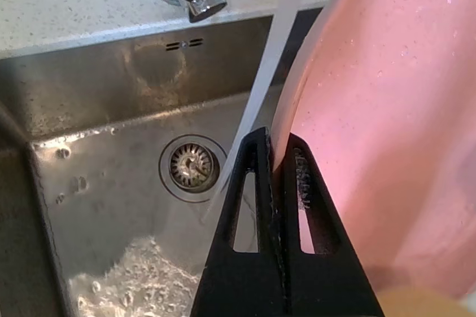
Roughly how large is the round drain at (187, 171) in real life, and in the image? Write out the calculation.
Real size: about 11.6 cm
Edges: (178, 198), (200, 135)
Size in the image = sqrt((200 - 178)^2 + (198 - 135)^2) = 67 px
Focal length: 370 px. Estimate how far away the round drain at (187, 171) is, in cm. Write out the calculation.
Depth = focal length * real size / size in the image = 370 * 11.6 / 67 = 64.1 cm
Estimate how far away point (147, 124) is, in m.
0.63
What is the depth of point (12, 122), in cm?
49.4
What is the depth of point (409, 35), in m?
0.15
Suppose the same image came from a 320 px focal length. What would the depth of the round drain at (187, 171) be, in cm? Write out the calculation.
Depth = focal length * real size / size in the image = 320 * 11.6 / 67 = 55.4 cm
